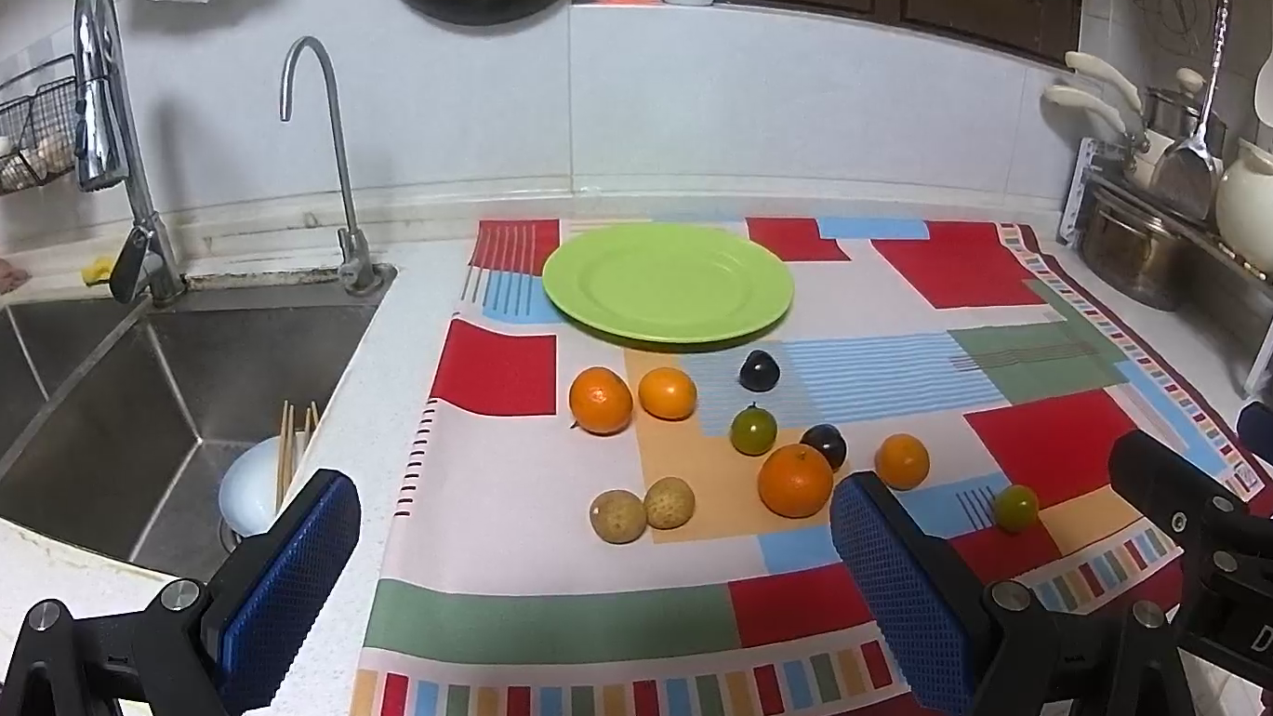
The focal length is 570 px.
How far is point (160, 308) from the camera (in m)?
0.518
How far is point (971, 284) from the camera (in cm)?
51.2
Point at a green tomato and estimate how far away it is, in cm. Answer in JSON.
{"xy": [753, 430], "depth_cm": 31.6}
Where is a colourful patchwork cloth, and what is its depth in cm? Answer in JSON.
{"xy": [542, 669], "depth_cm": 21.1}
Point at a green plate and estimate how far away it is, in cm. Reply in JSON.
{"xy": [660, 283], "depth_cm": 50.0}
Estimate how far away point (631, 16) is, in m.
0.511
